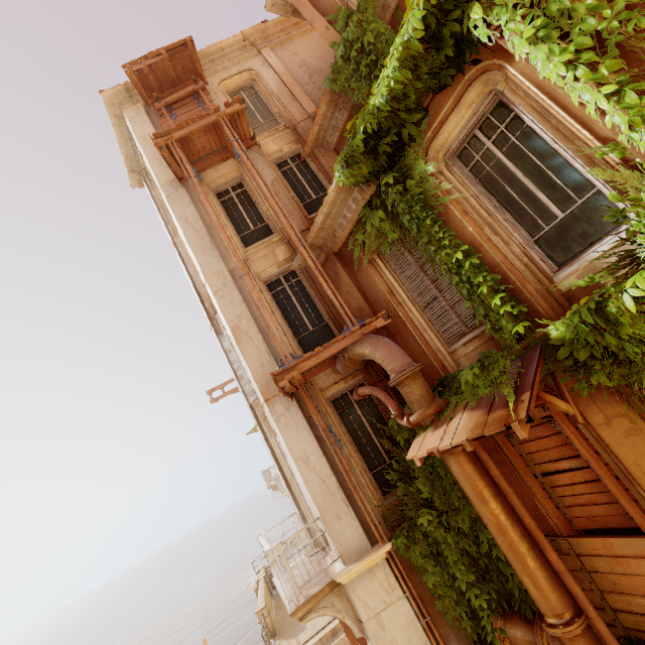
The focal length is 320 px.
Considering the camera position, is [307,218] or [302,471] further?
[307,218]

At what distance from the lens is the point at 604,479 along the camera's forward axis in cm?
459

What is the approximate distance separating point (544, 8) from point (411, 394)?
5.40 meters

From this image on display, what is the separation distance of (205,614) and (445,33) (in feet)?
261

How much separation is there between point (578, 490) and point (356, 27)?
35.0 ft

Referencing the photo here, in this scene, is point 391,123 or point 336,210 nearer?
point 391,123

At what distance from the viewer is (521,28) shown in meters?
3.69

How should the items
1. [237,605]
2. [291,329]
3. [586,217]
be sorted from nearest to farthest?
[586,217] → [291,329] → [237,605]

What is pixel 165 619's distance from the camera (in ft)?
230

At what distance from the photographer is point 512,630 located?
18.1 feet

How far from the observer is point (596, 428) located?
4.51m

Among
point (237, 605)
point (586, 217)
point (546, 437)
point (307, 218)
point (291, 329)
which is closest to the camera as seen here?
point (586, 217)

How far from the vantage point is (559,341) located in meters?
4.37

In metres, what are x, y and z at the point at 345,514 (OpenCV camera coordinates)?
(0.49, 4.16, 7.00)

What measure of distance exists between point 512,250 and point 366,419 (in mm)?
5111

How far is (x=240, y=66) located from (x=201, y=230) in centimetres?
723

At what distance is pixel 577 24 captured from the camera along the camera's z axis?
3346 millimetres

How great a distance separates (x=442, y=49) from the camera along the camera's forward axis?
4688 mm

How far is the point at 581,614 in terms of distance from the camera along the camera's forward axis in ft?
15.3

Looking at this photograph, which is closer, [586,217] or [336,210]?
[586,217]

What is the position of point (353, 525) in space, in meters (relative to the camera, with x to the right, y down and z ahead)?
(0.66, 4.36, 6.92)

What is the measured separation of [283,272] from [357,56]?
5764mm

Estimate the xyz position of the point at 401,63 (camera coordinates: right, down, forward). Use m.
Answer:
(1.15, -3.77, 4.70)
